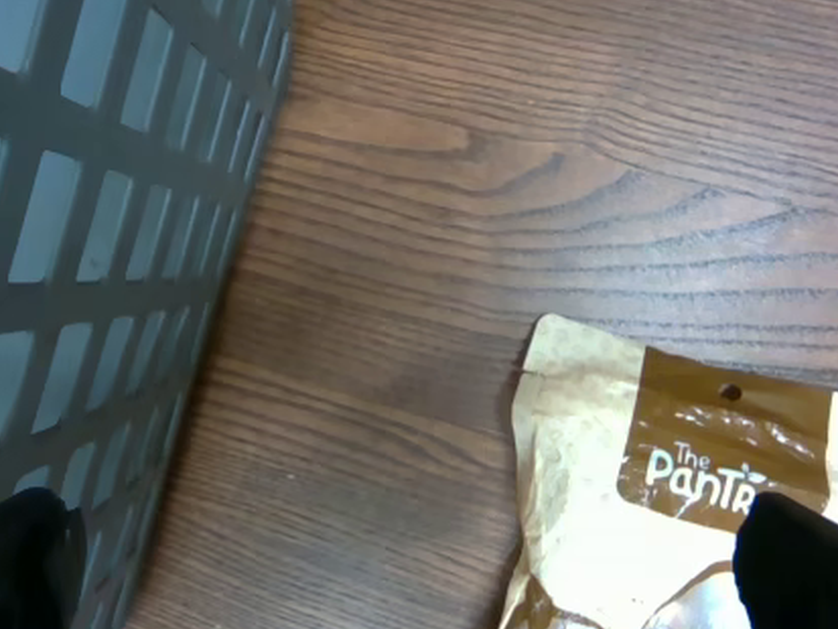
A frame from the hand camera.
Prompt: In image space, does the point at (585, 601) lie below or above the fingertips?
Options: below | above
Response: below

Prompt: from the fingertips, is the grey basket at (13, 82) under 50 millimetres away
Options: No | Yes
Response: No

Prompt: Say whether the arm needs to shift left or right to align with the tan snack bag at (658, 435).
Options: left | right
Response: right

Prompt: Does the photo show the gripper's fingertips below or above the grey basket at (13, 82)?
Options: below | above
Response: below

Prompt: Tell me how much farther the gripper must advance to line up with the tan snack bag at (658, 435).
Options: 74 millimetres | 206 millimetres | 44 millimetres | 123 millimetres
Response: 123 millimetres

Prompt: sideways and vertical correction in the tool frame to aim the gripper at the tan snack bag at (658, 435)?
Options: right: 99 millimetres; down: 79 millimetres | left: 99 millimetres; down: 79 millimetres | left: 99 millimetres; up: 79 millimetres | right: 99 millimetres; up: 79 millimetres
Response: right: 99 millimetres; down: 79 millimetres

